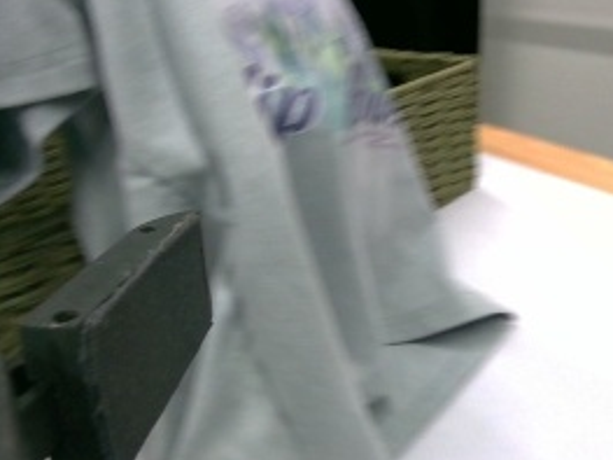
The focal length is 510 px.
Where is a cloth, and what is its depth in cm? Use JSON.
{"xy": [236, 127], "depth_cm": 17.8}
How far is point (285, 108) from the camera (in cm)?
21.7
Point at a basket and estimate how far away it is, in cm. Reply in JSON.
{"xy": [432, 78], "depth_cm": 38.4}
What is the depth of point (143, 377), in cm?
7.2
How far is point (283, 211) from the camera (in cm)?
17.7
